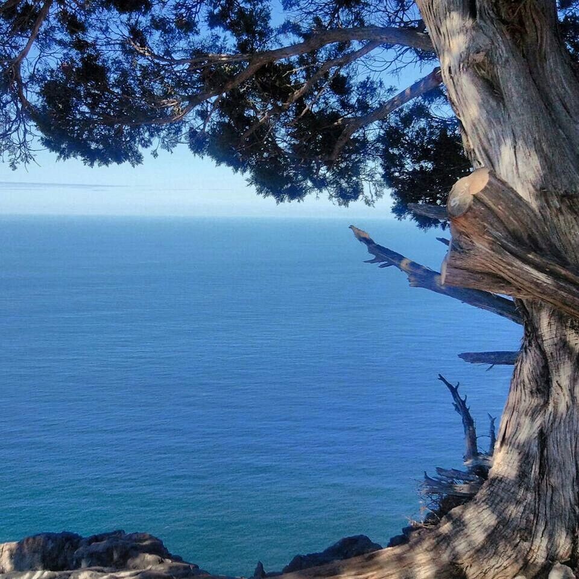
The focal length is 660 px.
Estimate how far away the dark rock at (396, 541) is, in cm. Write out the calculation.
Endpoints: (387, 544), (408, 538)
Physical span ≈ 10.8 cm
Span in pixels = √((408 − 387)² + (544 − 538)²) = 22 px
Distance from the camera = focal length × physical span ÷ span in pixels = 660 × 10.8 ÷ 22 = 324.0 cm
